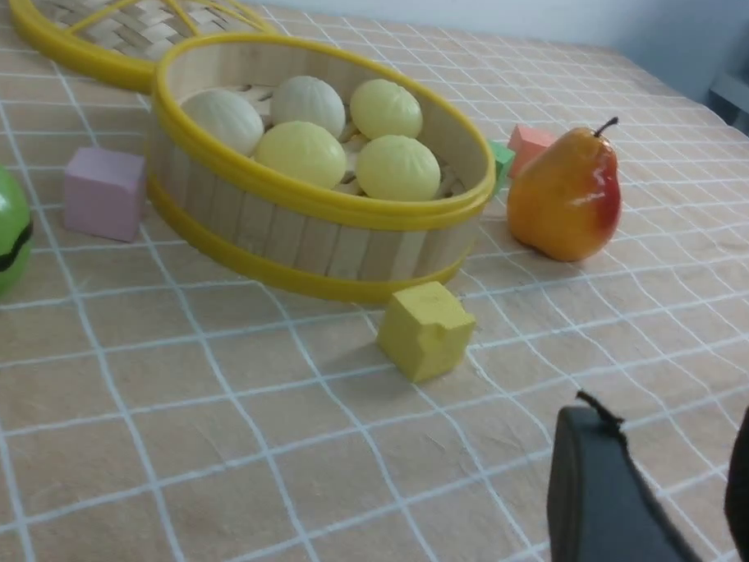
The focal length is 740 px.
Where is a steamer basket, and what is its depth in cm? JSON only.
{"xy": [331, 244], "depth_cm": 40.7}
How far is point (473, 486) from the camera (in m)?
0.344
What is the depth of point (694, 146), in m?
0.886
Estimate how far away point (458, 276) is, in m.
0.483
